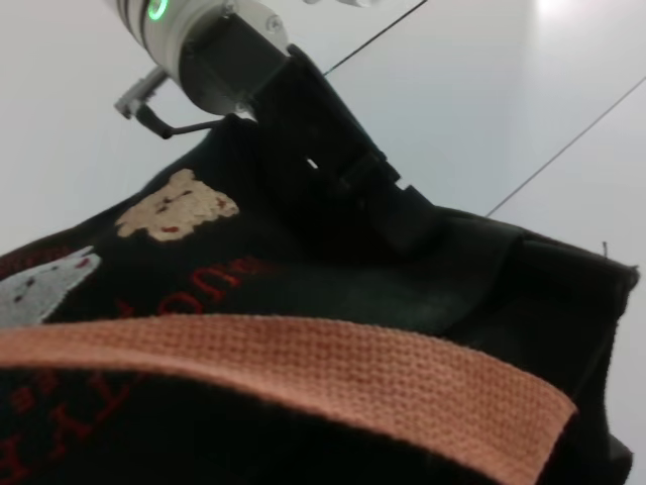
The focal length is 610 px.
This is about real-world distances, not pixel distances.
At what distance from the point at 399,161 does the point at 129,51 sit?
14.76 inches

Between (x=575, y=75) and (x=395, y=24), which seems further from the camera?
(x=395, y=24)

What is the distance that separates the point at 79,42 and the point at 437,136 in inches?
18.38

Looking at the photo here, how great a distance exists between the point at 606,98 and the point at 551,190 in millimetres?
170

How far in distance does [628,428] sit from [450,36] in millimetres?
628

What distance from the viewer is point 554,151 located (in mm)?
765

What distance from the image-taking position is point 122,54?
2.576 feet

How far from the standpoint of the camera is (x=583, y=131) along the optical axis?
772 millimetres

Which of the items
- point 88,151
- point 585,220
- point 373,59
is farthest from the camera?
point 373,59

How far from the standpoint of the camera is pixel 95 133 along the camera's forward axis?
2.676ft

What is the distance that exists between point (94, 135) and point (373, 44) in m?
0.450

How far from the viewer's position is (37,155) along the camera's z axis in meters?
0.790

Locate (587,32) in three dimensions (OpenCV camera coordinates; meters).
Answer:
(0.368, -0.301, 0.880)

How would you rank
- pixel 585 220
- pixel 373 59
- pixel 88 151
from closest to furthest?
1. pixel 585 220
2. pixel 88 151
3. pixel 373 59

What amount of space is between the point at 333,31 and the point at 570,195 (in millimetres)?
441

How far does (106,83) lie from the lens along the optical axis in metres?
0.792

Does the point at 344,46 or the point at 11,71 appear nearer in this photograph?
the point at 11,71

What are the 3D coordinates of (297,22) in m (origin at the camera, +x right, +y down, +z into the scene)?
(-0.048, -0.322, 0.897)

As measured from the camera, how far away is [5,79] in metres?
0.728

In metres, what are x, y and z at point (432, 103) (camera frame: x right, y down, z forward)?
(0.145, -0.198, 0.866)

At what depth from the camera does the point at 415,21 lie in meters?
0.988

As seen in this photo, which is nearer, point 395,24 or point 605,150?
point 605,150

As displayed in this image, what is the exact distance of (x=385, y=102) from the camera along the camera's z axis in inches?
35.12
